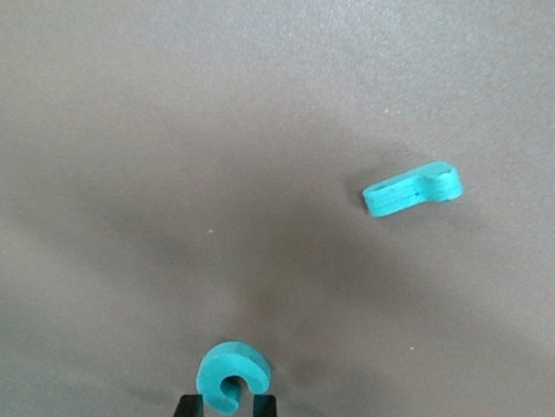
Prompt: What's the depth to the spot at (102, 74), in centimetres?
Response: It's roughly 13.9 centimeters from the lens.

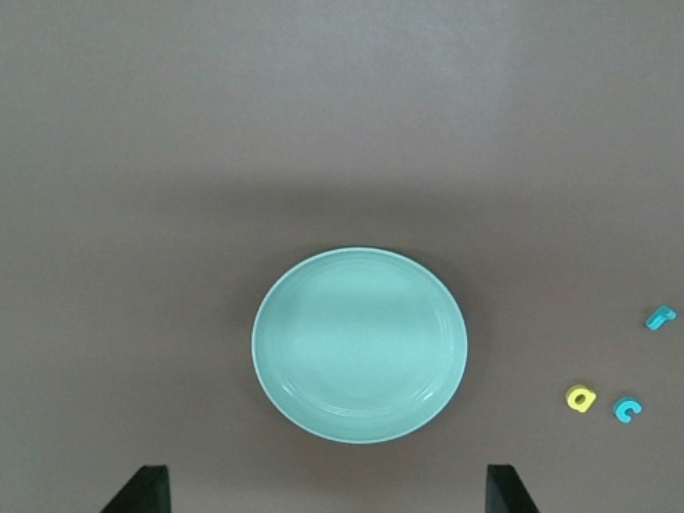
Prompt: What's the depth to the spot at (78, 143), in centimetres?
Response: It's roughly 47.8 centimeters from the lens.

